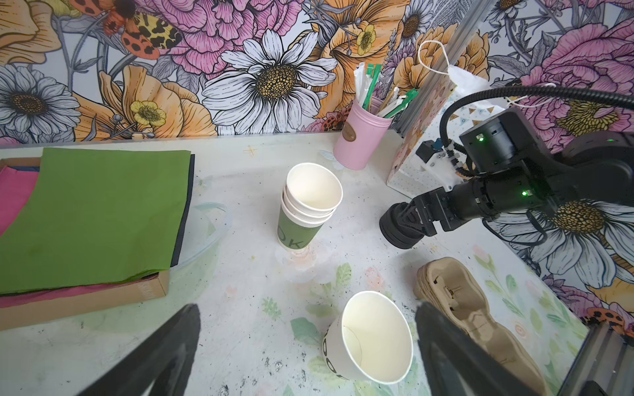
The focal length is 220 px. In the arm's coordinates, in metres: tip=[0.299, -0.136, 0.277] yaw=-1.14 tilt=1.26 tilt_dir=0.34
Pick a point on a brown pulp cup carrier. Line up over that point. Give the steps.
Brown pulp cup carrier: pixel (459, 307)
Where the gripper would land: (250, 391)
Gap right in the image ≈ 0.351 m
Gap up in the image ≈ 0.110 m
Image right, in the arm's axes = (cos(yaw), sin(yaw)) = (cos(-1.14), sin(-1.14)) = (0.418, -0.909)
Image up, in the arm's axes = (-sin(yaw), cos(yaw)) = (0.909, 0.418)
Move = gap right · image right + gap up · image up = 0.351 · (0.418, -0.909) + 0.110 · (0.909, 0.418) = (0.247, -0.273) m
Target = tip + move = (0.299, -0.136) + (0.247, -0.273) = (0.546, -0.409) m
Length of the move = √(0.247² + (-0.273)²) = 0.368 m
Already lined up (within 0.02 m)? 0.368 ≥ 0.02, so no
